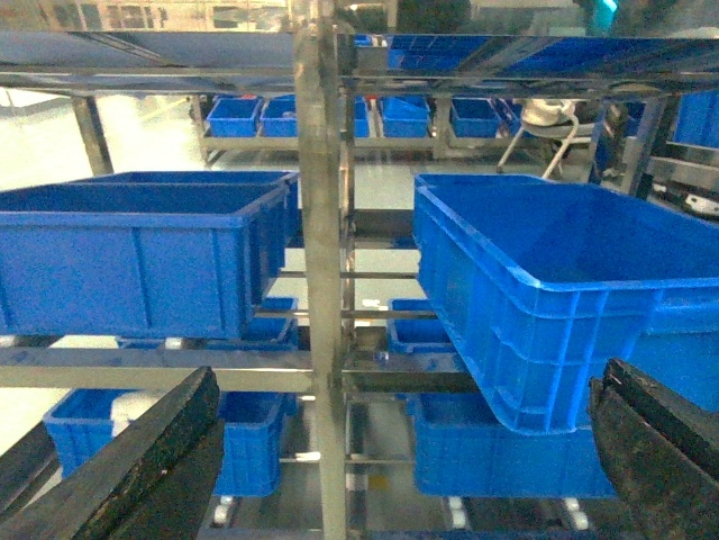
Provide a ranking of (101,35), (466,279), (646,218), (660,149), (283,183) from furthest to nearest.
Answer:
(660,149) > (283,183) > (646,218) > (466,279) > (101,35)

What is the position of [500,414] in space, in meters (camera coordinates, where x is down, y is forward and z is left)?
(0.130, 0.442, -0.127)

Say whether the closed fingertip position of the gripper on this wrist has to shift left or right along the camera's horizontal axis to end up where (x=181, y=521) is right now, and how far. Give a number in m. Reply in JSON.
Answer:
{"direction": "left", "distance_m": 0.044}

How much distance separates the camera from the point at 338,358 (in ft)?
1.82

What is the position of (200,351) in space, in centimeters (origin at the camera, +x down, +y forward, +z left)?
(9.4, 60.0, 22.3)

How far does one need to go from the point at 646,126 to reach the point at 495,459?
2.705 ft

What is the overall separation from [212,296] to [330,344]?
6.74 inches

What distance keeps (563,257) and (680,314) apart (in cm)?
47.7

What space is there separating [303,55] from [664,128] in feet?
3.30

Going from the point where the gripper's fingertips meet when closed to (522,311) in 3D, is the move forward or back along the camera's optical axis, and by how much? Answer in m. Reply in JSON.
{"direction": "forward", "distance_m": 0.285}

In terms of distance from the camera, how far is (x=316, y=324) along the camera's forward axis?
529 mm

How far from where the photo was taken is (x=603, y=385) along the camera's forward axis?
3.78 inches

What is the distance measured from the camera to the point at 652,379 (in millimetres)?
91

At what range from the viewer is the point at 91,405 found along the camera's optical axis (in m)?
0.91

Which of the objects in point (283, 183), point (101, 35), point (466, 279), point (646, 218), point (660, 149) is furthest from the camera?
point (660, 149)

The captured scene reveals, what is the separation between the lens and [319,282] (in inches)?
19.66

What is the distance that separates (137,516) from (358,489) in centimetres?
120.9

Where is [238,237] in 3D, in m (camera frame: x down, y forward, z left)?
(-0.054, 0.573, 0.164)

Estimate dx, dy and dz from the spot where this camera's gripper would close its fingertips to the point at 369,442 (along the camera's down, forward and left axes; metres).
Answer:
(0.443, 1.206, 0.010)

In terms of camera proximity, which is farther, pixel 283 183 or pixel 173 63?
pixel 283 183

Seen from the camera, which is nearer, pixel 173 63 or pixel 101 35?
pixel 101 35

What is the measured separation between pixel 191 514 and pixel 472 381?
0.51 meters

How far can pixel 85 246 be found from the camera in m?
0.56

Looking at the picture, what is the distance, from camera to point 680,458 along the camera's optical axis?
0.07 m

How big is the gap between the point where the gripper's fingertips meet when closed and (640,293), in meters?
0.35

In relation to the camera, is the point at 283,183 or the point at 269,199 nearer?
the point at 269,199

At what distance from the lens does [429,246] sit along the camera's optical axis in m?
0.72
